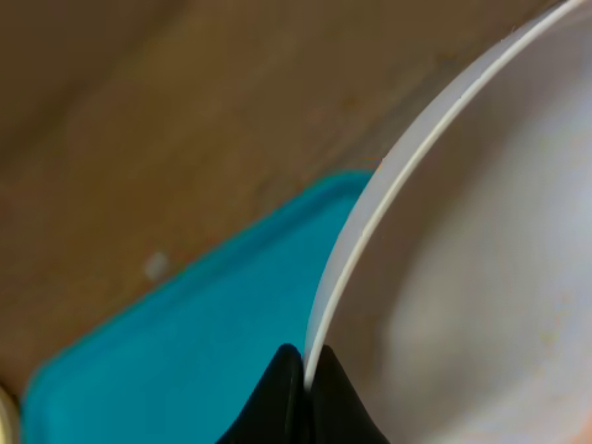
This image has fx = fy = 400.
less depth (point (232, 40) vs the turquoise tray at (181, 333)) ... The turquoise tray at (181, 333).
